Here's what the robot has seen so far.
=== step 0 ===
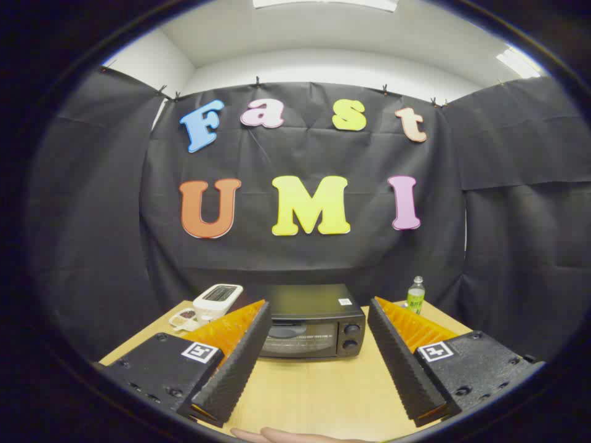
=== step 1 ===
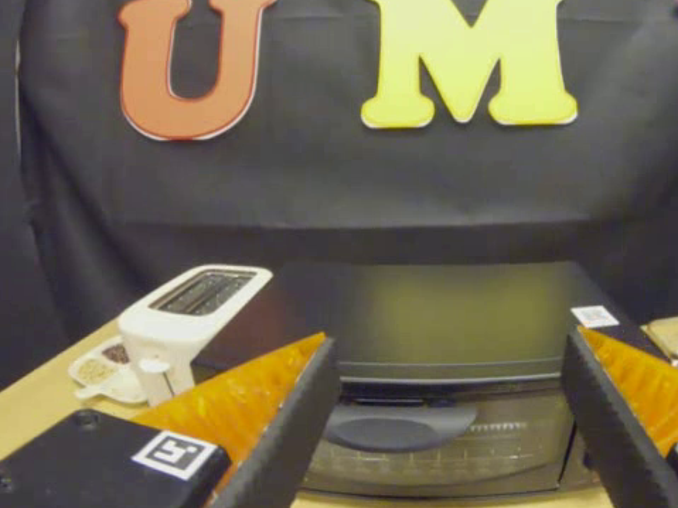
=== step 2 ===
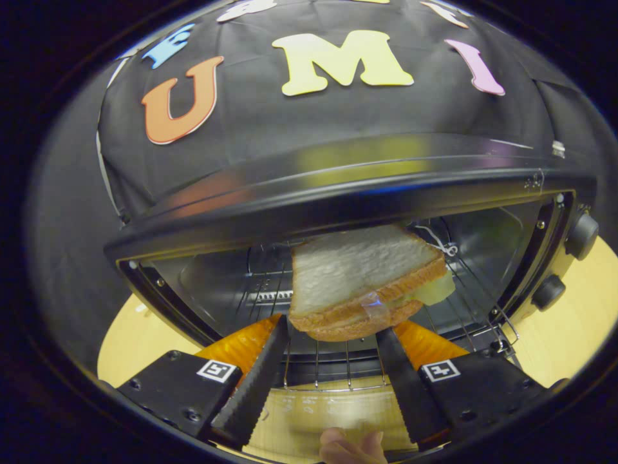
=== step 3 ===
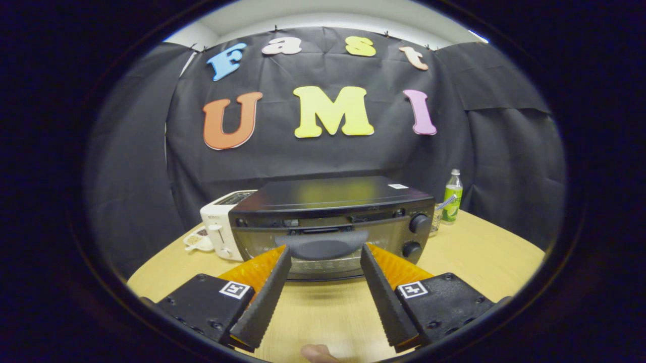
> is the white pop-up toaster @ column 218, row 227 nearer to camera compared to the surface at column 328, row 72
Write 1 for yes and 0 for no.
1
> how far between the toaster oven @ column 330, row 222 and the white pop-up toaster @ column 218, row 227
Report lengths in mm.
239 millimeters
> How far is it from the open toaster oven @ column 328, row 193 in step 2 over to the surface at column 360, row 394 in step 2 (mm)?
182 millimeters
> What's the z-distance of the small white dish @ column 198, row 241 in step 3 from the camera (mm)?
354 millimeters
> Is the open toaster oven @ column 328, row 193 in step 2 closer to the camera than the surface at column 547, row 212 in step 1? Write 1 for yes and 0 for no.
1
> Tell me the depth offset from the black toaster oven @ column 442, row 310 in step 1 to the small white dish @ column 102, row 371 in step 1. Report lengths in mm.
190 millimeters
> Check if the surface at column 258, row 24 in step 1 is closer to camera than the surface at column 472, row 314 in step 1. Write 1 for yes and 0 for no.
0
